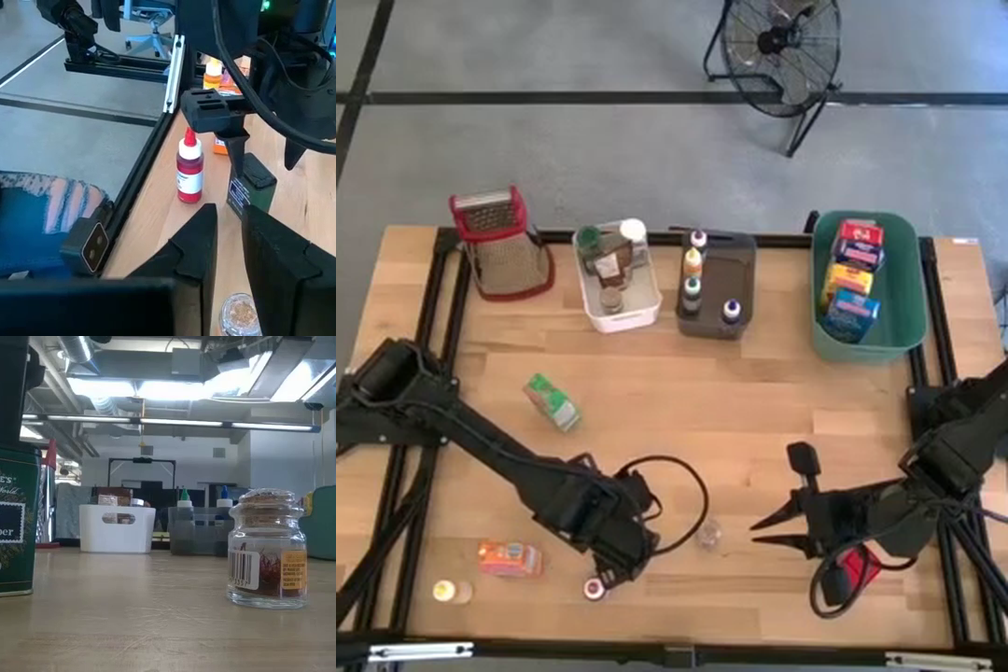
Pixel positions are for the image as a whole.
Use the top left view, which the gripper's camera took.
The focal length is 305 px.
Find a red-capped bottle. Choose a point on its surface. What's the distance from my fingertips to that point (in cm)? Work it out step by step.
Where the fingertips would meet: pixel (233, 217), depth: about 10.9 cm
Red-capped bottle: pixel (190, 168), depth: about 38.0 cm
Ahead = object depth - fingertip depth = 38.0 - 10.9 = 27.1 cm
Right of the fingertips: about -2.8 cm
Down from the fingertips: about -1.6 cm
Total distance = sqrt(ahead^2 + right^2 + down^2) = sqrt(27.1^2 + (-2.8)^2 + (-1.6)^2) = 27.3 cm
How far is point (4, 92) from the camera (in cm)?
220.1
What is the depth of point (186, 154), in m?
0.369
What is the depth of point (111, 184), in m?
1.561
